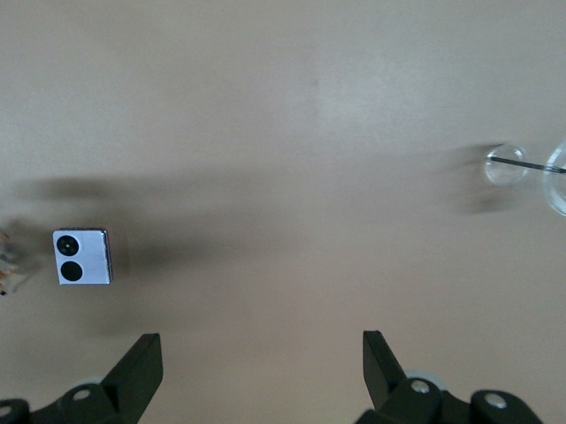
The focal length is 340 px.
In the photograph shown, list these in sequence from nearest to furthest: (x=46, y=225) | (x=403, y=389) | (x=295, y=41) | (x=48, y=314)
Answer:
(x=403, y=389) → (x=295, y=41) → (x=46, y=225) → (x=48, y=314)

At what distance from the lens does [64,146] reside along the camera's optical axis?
1.576ft

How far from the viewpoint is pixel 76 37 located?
450mm

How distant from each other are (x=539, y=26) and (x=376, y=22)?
0.219m

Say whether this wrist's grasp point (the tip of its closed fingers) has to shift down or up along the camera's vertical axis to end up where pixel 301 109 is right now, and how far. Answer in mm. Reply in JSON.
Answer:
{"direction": "up", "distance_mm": 205}

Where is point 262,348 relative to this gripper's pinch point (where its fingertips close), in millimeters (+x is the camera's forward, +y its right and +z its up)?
(394, -27, -161)

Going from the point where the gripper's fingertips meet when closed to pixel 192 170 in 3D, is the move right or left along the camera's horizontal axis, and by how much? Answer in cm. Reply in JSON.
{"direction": "left", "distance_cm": 12.3}

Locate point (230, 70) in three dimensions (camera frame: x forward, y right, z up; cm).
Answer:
(46.2, -7.4, 19.4)

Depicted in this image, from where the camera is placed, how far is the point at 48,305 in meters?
0.535

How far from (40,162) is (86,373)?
35.0 cm

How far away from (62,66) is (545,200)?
71.5 centimetres

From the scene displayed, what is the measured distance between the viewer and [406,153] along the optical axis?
490mm

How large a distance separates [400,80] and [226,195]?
0.955 feet

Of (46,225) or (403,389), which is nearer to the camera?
(403,389)

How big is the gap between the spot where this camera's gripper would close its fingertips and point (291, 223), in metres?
0.351

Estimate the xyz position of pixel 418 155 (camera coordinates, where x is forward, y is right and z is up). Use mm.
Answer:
(491, 192, 83)

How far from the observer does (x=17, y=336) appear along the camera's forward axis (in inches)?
21.51

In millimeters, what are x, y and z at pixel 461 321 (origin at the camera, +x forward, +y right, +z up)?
(552, 286, -177)

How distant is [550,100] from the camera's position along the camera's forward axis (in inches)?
18.73

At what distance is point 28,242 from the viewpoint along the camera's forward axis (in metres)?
0.511

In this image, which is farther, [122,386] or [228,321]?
[228,321]

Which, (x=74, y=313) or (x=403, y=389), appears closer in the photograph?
(x=403, y=389)

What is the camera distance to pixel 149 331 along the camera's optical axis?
21.60 inches

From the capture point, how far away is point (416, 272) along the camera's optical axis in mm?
531

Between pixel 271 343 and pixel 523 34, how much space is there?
1.891ft

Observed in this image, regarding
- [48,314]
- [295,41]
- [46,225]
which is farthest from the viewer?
[48,314]

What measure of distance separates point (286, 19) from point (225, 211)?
27.4cm
